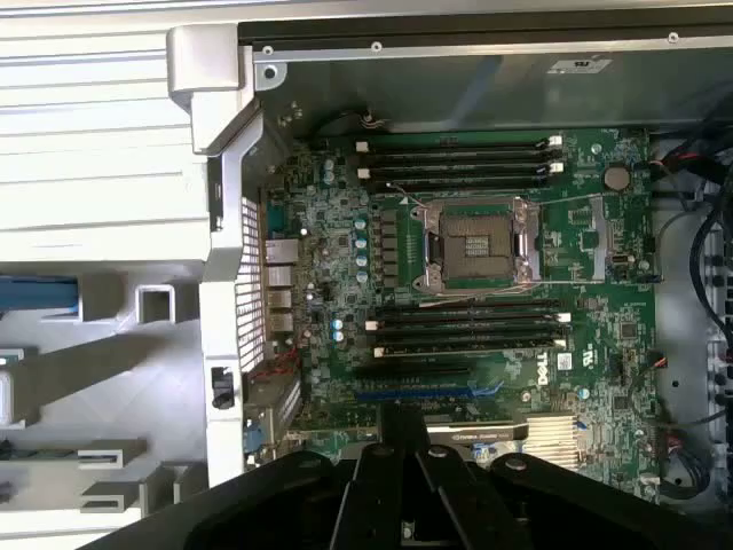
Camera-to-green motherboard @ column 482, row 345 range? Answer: 353 mm.
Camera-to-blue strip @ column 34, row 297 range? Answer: 293 mm.
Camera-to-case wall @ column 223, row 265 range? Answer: 215 mm.
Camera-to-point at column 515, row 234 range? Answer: 356 mm.
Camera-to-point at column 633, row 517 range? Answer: 82 mm.
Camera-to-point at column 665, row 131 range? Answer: 360 mm.
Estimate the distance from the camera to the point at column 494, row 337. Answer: 352 mm.
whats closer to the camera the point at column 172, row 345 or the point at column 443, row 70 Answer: The point at column 443, row 70.
